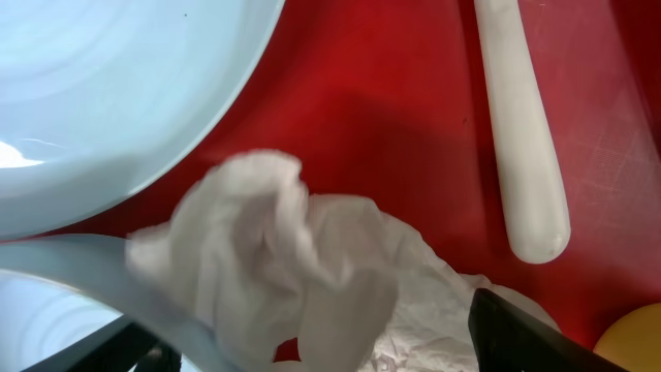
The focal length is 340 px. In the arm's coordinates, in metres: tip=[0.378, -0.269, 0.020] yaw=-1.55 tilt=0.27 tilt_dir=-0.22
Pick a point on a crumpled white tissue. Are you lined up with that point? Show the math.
Crumpled white tissue: at (278, 258)
Where the gripper would land: (324, 277)
Error right in the image ~ -0.015 m
Error up in the image ~ 0.006 m
Image right, in the arm's axes = (cos(yaw), sin(yaw)) = (cos(-1.55), sin(-1.55)) = (0.021, -1.000)
Image up, in the arm's axes = (-sin(yaw), cos(yaw)) = (1.000, 0.021)
Move = error right * image right + error up * image up = -0.015 * (0.021, -1.000) + 0.006 * (1.000, 0.021) = (0.006, 0.015) m
Target = tip + move = (0.378, -0.269) + (0.006, 0.015) = (0.384, -0.254) m
Length of the move = sqrt(0.006**2 + 0.015**2) = 0.016 m
Lined up (within 0.02 m)? 0.016 < 0.02, so yes
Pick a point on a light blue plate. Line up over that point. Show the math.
Light blue plate: at (104, 82)
Where the gripper would land: (324, 277)
Error right in the image ~ -0.065 m
Error up in the image ~ 0.062 m
Image right, in the arm's axes = (cos(yaw), sin(yaw)) = (cos(-1.55), sin(-1.55)) = (0.021, -1.000)
Image up, in the arm's axes = (-sin(yaw), cos(yaw)) = (1.000, 0.021)
Move = error right * image right + error up * image up = -0.065 * (0.021, -1.000) + 0.062 * (1.000, 0.021) = (0.061, 0.066) m
Target = tip + move = (0.378, -0.269) + (0.061, 0.066) = (0.439, -0.203) m
Length of the move = sqrt(0.061**2 + 0.066**2) = 0.090 m
Lined up to begin with (within 0.02 m)? 0.090 >= 0.02, so no
